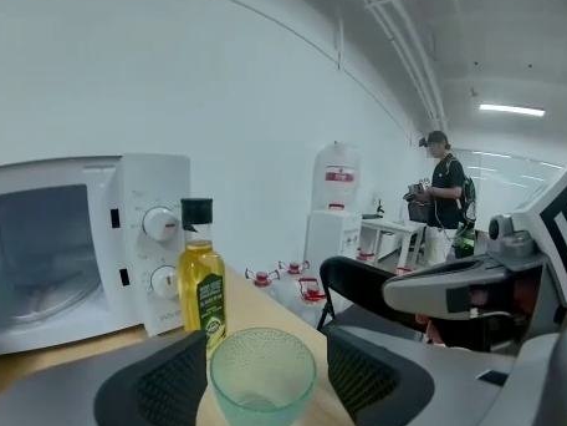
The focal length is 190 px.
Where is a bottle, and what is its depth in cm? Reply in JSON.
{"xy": [199, 270], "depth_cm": 18.9}
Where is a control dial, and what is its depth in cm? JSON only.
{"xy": [161, 223], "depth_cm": 19.3}
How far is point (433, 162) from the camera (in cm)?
335.2
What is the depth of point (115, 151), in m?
0.59
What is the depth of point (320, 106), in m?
1.20
